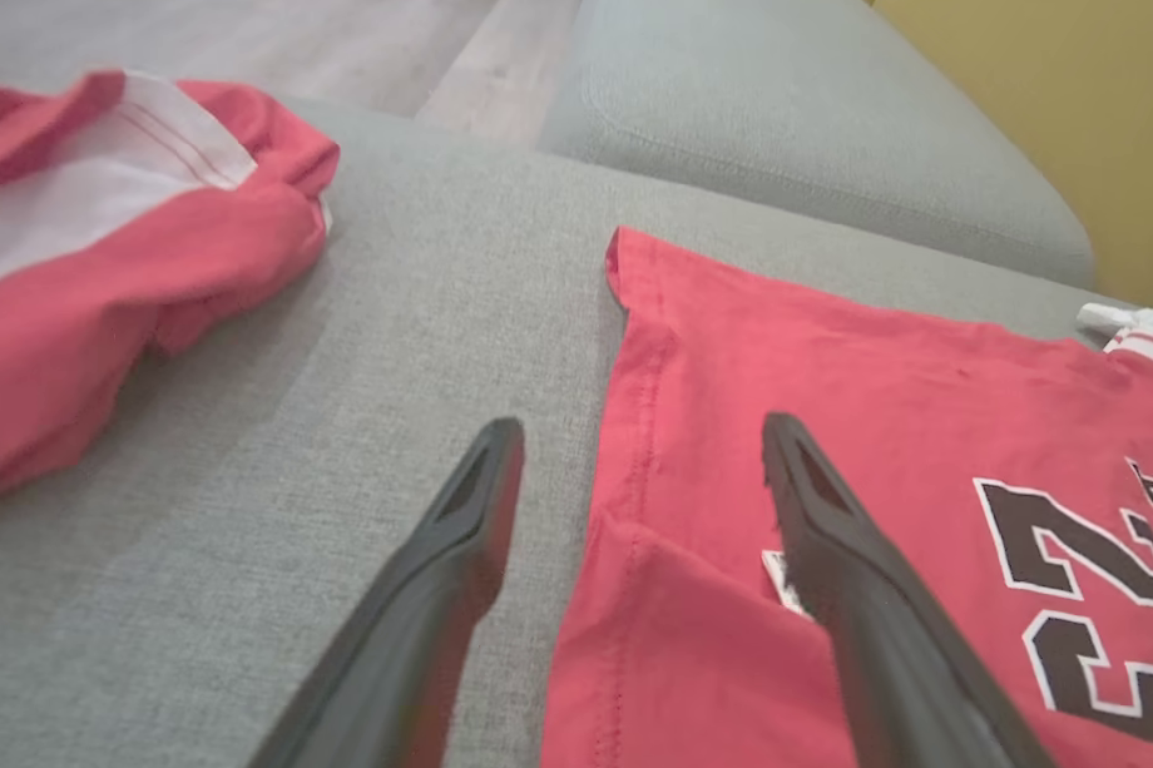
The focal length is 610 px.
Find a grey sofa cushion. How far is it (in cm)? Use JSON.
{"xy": [747, 89], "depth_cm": 57.1}
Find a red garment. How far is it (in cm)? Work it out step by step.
Position in the image: (79, 221)
Opposite edges: (87, 77), (87, 445)
Size in pixels = 445 - 77 = 368 px
Actual size ≈ 9.8 cm
Depth = focal length * actual size / size in pixels = 610 * 9.8 / 368 = 16.2 cm
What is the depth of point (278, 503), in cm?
16.5
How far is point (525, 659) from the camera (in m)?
0.15
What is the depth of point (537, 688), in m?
0.15
